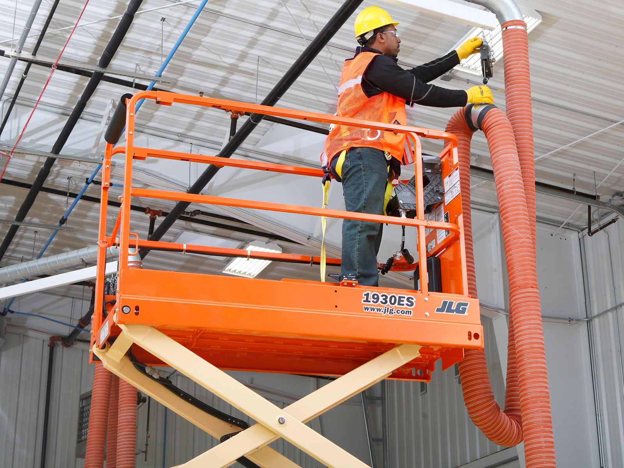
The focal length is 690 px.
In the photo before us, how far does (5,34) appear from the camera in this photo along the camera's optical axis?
11.1 m

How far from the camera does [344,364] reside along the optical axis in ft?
20.9

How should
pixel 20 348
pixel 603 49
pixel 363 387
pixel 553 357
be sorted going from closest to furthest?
pixel 363 387, pixel 603 49, pixel 553 357, pixel 20 348

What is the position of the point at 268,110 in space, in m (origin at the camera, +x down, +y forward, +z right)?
(-0.98, 5.46, -0.35)

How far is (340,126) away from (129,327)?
2.49 metres

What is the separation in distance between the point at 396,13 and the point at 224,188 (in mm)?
4831

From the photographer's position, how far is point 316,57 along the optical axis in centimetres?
1109

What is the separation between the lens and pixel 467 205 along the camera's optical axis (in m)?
7.04

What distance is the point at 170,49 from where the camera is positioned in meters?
11.4

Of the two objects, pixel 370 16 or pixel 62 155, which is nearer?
pixel 370 16

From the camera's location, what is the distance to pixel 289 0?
33.2 feet

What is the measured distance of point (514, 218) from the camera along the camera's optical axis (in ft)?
20.2

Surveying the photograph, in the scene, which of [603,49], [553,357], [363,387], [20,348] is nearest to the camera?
[363,387]

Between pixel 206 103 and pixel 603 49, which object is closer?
pixel 206 103

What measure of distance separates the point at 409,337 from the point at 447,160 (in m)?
1.99

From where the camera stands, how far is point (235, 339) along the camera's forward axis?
18.1 feet

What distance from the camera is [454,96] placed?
604cm

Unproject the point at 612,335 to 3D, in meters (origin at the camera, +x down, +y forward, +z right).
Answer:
(2.08, 14.09, 6.18)

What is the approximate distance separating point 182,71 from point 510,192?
285 inches

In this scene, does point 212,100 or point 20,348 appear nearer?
point 212,100

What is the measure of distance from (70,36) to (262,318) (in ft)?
23.3

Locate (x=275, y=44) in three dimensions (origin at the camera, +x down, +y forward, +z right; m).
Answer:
(-3.06, 11.04, -0.59)

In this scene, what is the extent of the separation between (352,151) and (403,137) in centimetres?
50
